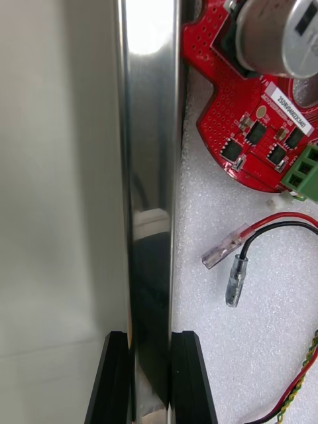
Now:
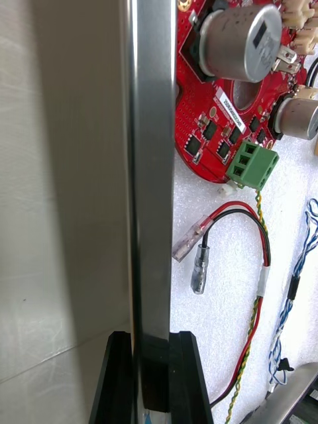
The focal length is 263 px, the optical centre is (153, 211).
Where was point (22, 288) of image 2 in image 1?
out of view
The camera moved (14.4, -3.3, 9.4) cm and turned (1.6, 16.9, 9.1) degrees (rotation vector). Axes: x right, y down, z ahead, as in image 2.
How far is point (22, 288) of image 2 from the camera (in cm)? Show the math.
Match in image 1: out of view, so can't triangulate
Estimated depth ≈ 8.7 cm
